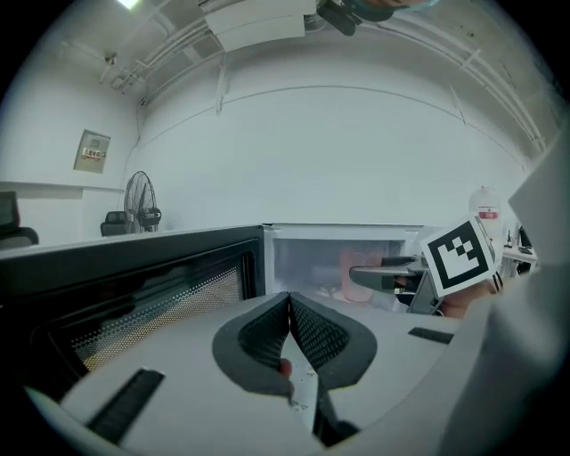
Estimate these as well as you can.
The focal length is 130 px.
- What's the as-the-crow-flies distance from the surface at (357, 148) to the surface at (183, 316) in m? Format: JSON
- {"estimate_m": 1.14}
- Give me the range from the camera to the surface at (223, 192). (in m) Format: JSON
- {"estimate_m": 0.99}
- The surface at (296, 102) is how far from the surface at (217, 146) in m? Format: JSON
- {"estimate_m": 0.75}
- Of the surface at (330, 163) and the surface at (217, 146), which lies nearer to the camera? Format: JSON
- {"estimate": "surface at (330, 163)"}
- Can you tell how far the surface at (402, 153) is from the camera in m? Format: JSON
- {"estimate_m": 0.74}
